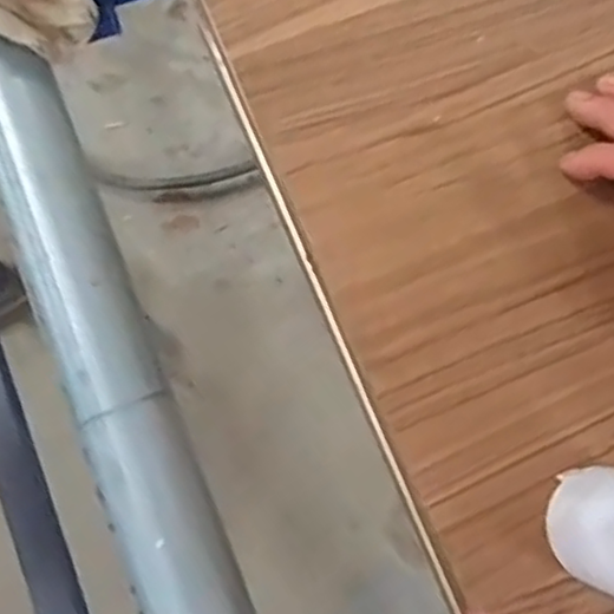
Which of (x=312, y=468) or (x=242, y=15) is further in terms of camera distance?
(x=312, y=468)

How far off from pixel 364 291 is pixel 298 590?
0.68m

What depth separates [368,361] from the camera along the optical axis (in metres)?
0.38

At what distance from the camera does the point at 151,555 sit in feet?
1.34

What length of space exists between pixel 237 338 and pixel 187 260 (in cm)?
12.7

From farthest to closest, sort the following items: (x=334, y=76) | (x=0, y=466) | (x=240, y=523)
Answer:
(x=240, y=523)
(x=0, y=466)
(x=334, y=76)

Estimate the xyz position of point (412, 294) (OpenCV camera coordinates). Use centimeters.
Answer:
(5.3, -0.6, 38.8)

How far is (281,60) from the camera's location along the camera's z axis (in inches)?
15.98

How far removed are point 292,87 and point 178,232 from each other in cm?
66.6

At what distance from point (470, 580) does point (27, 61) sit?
1.251 feet

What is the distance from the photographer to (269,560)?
3.176 ft

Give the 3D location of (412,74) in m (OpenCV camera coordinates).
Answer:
(0.057, -0.125, 0.411)

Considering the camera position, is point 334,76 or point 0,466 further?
point 0,466

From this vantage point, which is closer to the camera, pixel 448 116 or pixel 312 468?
pixel 448 116

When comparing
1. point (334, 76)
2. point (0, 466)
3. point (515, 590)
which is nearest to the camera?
point (515, 590)

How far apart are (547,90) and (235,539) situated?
0.71 meters

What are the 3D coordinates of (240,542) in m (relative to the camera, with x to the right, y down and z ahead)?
(-0.081, 0.284, 0.960)

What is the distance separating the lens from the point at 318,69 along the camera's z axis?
407mm

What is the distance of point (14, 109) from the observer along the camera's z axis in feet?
1.49

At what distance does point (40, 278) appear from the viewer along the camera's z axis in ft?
1.42

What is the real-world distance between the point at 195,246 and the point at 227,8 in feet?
2.12

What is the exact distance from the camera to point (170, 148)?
3.604ft

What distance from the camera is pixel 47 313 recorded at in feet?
1.41
